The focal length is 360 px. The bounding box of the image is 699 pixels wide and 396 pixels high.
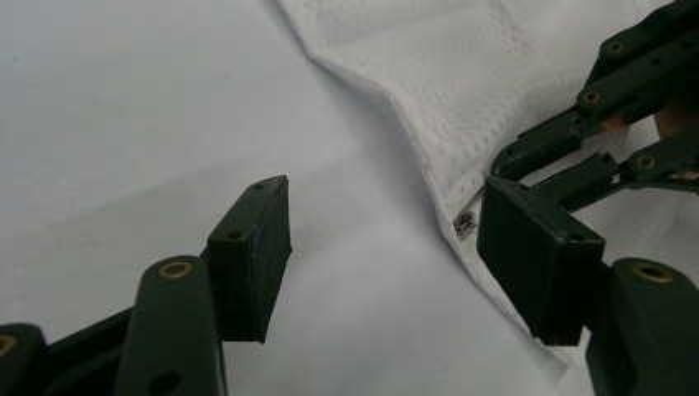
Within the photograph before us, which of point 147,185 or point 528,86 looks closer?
point 147,185

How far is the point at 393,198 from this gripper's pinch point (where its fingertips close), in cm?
4.3

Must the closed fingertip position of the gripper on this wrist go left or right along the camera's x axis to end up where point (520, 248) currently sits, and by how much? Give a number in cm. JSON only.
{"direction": "right", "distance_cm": 3.0}

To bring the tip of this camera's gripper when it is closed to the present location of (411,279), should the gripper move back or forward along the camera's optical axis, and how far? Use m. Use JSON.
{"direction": "forward", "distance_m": 0.032}

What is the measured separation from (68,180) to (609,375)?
15.2cm

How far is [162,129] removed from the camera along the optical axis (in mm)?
132

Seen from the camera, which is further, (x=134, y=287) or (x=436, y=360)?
(x=436, y=360)

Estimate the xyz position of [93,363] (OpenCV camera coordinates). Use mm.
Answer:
(-43, 28, 60)

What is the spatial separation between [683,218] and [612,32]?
13.6 cm

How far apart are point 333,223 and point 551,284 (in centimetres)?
8.4

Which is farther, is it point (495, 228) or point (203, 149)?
point (203, 149)

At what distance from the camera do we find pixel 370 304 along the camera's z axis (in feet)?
0.443

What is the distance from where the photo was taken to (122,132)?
12.6 cm

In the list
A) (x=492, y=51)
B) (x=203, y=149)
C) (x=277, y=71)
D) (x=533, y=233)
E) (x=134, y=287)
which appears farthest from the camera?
(x=492, y=51)

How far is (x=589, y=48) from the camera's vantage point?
23.7 cm

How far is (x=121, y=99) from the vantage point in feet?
0.427

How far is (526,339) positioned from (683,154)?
9.2 cm

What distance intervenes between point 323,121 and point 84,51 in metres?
0.093

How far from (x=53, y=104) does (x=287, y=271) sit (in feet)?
0.326

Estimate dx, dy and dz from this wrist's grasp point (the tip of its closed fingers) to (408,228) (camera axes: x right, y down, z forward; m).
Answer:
(0.015, 0.007, 0.040)

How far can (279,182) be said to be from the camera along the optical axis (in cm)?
10.0

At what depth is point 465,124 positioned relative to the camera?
162 mm

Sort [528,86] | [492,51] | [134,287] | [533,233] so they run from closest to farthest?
1. [533,233]
2. [134,287]
3. [528,86]
4. [492,51]

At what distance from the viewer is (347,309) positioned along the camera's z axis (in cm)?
13.2

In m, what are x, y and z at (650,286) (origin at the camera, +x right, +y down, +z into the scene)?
(0.053, 0.016, 0.062)

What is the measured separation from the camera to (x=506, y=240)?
0.091 m

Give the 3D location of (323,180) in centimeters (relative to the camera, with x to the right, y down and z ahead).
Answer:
(-1.0, -0.7, 14.7)
